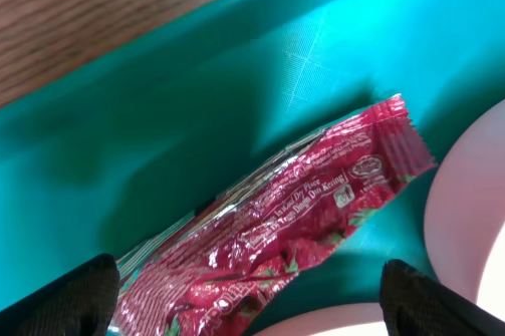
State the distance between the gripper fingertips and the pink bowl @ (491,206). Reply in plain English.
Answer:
The distance from the fingertips to the pink bowl is 2.7 inches.
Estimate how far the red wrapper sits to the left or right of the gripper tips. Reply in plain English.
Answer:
Lining my fingers up with the red wrapper takes a sideways move of 0.4 inches right.
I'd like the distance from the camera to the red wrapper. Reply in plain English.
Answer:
Seen from the camera, the red wrapper lies at a depth of 4.4 inches.
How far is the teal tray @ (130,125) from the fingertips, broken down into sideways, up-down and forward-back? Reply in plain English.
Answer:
For the tool tip to get to the teal tray, move it 1.7 inches left, 1.2 inches up and 1.5 inches forward.
